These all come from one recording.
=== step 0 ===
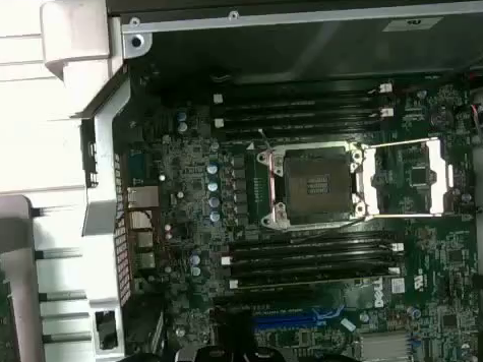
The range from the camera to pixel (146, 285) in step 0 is 0.332 m.
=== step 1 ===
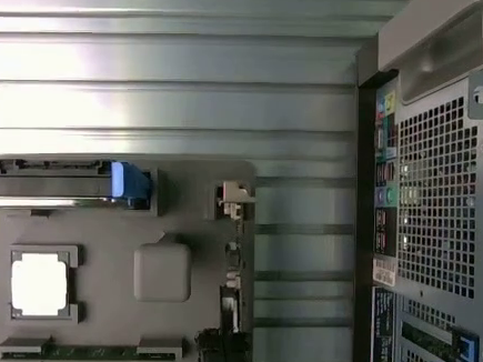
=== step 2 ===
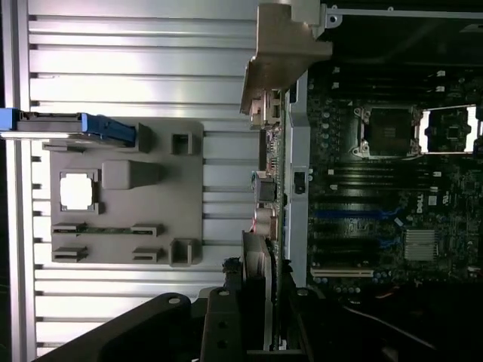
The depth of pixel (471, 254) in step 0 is 0.375 m.
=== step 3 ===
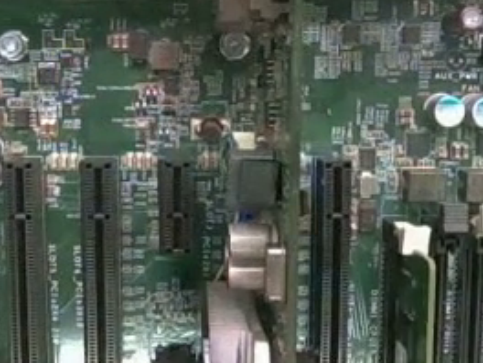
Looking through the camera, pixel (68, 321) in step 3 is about 0.197 m away.
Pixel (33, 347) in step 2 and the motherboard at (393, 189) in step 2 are 0.587 m apart.
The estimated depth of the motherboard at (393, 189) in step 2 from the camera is 0.417 m.
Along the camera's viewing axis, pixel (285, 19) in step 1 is 0.383 m out.
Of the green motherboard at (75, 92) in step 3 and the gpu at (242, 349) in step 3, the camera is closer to the gpu.
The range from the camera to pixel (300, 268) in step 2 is 0.269 m.
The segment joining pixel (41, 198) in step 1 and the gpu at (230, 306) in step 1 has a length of 0.143 m.
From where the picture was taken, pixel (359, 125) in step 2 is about 0.411 m away.
